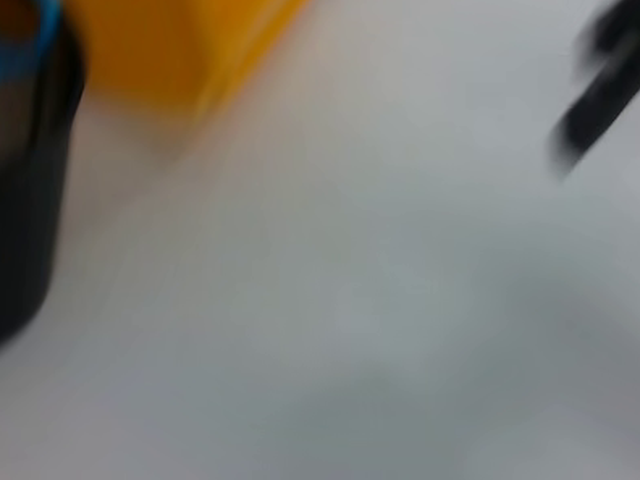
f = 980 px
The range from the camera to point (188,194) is 383 mm.
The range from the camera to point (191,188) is 385 mm.
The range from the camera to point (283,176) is 401 mm.
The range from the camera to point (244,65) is 375 mm.
